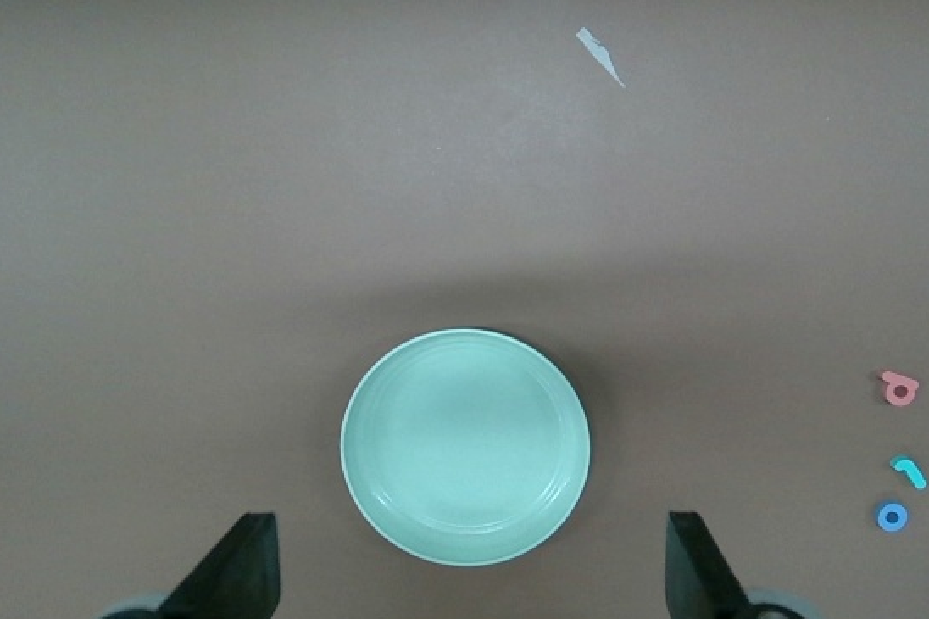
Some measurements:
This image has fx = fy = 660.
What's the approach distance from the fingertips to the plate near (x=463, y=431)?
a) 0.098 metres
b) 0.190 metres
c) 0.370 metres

c) 0.370 metres

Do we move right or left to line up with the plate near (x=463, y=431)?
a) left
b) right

a) left

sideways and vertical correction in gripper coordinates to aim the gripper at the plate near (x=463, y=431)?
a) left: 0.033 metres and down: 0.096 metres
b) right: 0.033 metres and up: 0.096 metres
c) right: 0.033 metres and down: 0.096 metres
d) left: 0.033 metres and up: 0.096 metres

a) left: 0.033 metres and down: 0.096 metres

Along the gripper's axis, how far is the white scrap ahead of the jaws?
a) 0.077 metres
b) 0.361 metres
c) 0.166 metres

b) 0.361 metres

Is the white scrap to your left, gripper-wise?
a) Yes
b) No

b) No

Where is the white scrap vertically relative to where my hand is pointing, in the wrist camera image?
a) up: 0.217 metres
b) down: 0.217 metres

a) up: 0.217 metres

